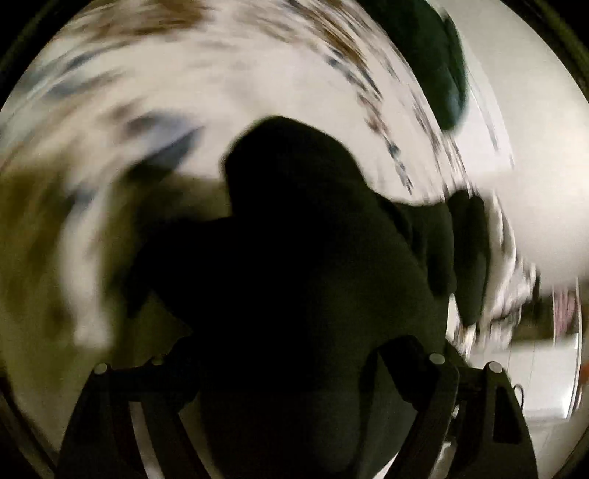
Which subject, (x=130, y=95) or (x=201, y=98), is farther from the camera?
(x=201, y=98)

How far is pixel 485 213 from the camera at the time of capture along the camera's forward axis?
0.379 meters

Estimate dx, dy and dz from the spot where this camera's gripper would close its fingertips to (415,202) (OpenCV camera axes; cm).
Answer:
(17.0, -10.0, 14.8)

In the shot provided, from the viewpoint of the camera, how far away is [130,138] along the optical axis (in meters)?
0.076

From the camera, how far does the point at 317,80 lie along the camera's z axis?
170 millimetres

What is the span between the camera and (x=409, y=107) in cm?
36.7

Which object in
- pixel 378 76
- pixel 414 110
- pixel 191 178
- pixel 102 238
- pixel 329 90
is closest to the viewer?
pixel 102 238

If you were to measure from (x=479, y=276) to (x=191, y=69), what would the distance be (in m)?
0.521

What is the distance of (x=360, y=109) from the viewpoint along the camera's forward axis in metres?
0.213

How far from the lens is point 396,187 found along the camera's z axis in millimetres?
241

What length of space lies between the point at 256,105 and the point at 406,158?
9.84 inches

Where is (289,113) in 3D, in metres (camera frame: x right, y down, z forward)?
(-0.003, -0.099, 0.142)

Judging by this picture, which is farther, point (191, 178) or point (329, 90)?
point (329, 90)

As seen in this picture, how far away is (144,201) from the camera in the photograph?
82 mm

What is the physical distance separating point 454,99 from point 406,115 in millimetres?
654

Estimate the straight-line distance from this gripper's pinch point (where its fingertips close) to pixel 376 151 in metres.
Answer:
0.191

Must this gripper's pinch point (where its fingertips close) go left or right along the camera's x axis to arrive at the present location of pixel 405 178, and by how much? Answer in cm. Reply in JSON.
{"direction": "right", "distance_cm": 14.8}

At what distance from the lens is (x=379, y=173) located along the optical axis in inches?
8.50

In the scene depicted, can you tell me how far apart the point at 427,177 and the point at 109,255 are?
437 millimetres

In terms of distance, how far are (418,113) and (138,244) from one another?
580 millimetres

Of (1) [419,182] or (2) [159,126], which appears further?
(1) [419,182]

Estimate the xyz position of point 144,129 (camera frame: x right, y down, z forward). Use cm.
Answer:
(-7.3, -5.8, 8.0)

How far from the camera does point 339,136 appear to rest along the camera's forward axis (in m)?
0.178

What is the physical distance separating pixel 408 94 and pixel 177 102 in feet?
1.734

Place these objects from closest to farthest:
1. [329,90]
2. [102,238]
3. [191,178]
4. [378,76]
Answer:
[102,238], [191,178], [329,90], [378,76]

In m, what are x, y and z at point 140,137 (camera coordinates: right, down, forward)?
(-0.073, -0.053, 0.079)

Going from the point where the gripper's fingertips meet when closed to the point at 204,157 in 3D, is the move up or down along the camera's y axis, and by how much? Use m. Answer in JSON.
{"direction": "up", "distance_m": 0.081}
